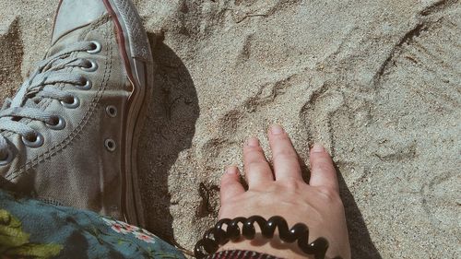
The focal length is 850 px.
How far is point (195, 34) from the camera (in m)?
0.63
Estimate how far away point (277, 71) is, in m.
0.60
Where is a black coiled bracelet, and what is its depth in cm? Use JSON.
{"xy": [267, 232], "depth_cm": 49.8}
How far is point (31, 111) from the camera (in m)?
0.56
